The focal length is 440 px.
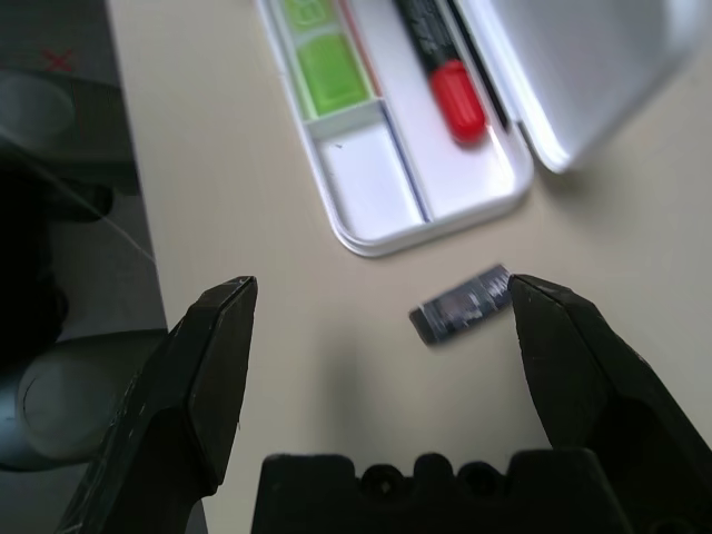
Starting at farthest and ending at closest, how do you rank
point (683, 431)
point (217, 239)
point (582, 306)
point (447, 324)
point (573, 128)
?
point (217, 239)
point (447, 324)
point (573, 128)
point (582, 306)
point (683, 431)

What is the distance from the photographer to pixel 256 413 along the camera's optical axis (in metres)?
0.183

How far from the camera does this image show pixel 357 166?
0.199 m

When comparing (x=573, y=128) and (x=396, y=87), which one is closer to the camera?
(x=573, y=128)

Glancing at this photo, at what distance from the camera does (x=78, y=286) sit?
40.11 inches

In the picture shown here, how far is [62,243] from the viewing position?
103.7 cm

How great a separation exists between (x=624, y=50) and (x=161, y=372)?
137 millimetres

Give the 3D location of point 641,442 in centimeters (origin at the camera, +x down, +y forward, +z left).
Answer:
(3.0, 7.3, -4.9)

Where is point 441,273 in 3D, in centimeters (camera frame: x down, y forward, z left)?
(0.3, 18.8, -3.9)

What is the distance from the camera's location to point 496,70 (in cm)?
18.9

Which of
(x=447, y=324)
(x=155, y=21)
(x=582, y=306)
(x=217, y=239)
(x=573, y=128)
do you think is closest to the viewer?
(x=582, y=306)

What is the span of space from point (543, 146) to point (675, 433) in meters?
0.129

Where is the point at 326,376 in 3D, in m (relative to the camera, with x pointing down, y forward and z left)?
(0.046, 0.184, 0.010)

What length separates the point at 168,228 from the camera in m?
0.202

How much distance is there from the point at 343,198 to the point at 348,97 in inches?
1.78

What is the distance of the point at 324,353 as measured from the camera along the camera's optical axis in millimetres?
186

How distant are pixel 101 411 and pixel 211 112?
0.241 meters

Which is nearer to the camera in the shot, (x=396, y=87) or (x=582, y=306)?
(x=582, y=306)

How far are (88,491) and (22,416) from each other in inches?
11.65

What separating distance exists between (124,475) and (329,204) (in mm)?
142

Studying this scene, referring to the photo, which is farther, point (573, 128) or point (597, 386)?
point (573, 128)

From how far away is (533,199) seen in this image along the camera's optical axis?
0.192 metres

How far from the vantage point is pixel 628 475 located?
76 mm
